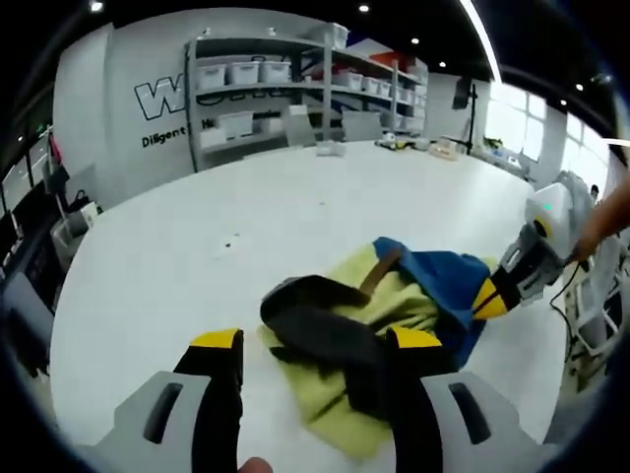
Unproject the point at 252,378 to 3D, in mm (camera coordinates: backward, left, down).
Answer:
(-164, 66, 141)

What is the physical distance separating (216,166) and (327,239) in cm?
225.7

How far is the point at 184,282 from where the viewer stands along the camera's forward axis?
10.42 inches

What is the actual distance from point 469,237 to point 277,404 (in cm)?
44.6

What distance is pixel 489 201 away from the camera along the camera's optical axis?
53.7 cm

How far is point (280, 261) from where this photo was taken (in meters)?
0.310

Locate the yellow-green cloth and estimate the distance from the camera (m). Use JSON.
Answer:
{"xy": [393, 301], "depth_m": 0.207}

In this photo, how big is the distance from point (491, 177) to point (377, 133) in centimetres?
92.1

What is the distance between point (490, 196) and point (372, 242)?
0.633m

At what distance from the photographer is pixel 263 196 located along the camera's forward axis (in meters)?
0.507

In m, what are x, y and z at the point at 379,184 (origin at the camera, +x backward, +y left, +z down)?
(-0.584, -0.177, -0.150)

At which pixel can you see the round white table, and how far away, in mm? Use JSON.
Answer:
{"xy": [246, 217], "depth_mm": 421}

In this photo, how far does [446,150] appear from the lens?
1166 millimetres

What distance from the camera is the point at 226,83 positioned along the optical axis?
148.6cm

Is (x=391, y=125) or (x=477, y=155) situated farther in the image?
(x=391, y=125)

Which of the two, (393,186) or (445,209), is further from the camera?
(393,186)

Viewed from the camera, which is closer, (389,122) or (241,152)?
(241,152)

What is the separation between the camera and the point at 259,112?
88.10 inches

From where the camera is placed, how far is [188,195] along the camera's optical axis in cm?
54.1
